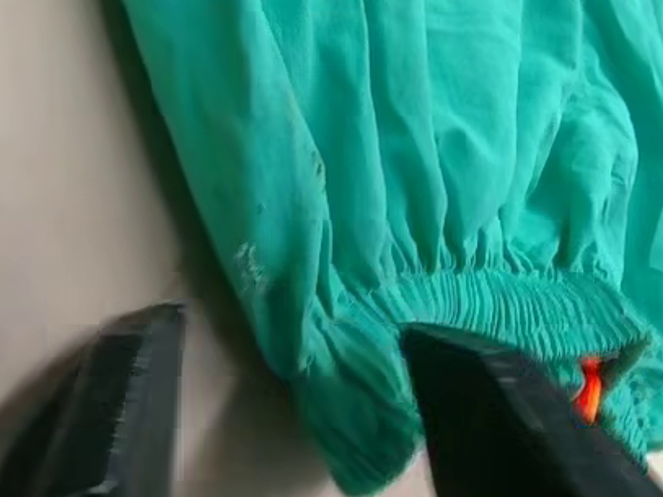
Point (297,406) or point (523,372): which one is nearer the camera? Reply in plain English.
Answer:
Of point (523,372) and point (297,406), the one nearer the lens is point (523,372).
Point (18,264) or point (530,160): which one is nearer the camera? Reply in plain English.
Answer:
Of point (530,160) and point (18,264), the one nearer the lens is point (18,264).
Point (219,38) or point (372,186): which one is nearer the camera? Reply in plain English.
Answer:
Of point (372,186) and point (219,38), the one nearer the lens is point (219,38).
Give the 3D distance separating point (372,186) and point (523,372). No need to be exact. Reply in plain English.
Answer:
Measured point to point, point (372,186) and point (523,372) are 50 mm apart.
